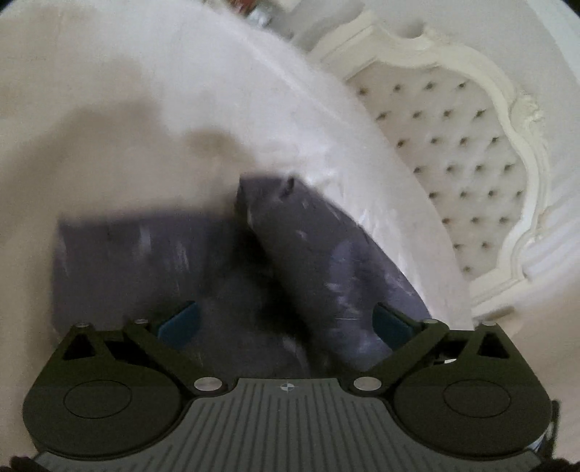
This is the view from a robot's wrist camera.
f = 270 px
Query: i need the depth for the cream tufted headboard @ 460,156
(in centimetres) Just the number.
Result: 100.1
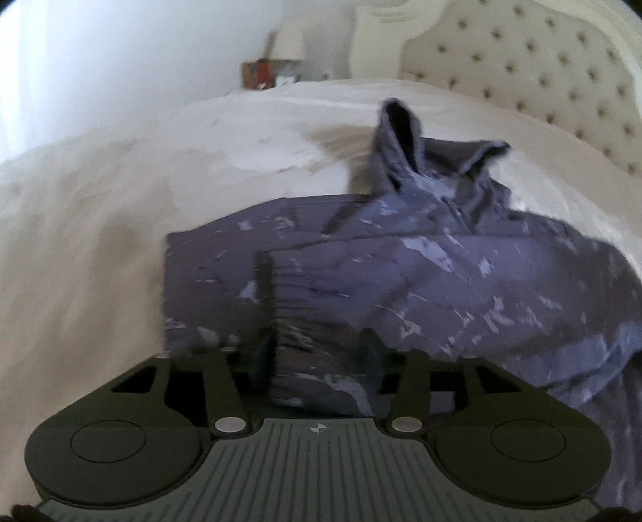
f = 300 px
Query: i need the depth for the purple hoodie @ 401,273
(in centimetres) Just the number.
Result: 18.4
